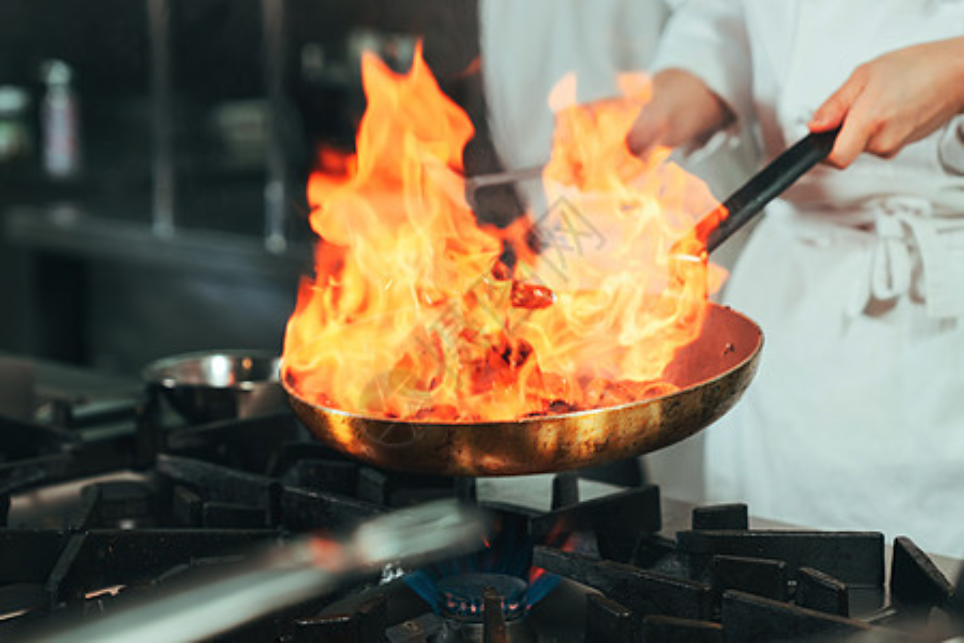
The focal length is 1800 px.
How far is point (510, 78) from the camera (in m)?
1.876
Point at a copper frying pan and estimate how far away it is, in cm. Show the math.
Location: (592, 427)
Edge pixels: (378, 466), (836, 131)
Size in pixels = sqrt((836 - 378)**2 + (466 - 131)**2) = 567 px
Real size ~ 33.2 cm
Depth = focal length * real size / size in pixels = 1800 * 33.2 / 567 = 105.4 cm
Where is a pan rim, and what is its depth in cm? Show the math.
Location: (540, 419)
Edge pixels: (292, 397), (755, 359)
Size in pixels = sqrt((755 - 292)**2 + (397 - 359)**2) = 465 px
Real size ~ 28.3 cm
Depth = focal length * real size / size in pixels = 1800 * 28.3 / 465 = 109.5 cm
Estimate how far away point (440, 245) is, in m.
1.254
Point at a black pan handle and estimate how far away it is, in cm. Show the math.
Location: (765, 187)
Edge pixels: (697, 236), (838, 129)
Size in pixels = sqrt((838 - 697)**2 + (236 - 129)**2) = 177 px
Real size ~ 11.6 cm
Depth = focal length * real size / size in pixels = 1800 * 11.6 / 177 = 118.0 cm
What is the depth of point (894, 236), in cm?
147.0
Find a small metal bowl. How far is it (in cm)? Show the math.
Location: (219, 384)
Edge pixels: (144, 380), (283, 389)
Size in pixels = sqrt((283 - 144)**2 + (389 - 380)**2) = 139 px
Real size ~ 10.9 cm
Depth = focal length * real size / size in pixels = 1800 * 10.9 / 139 = 141.2 cm
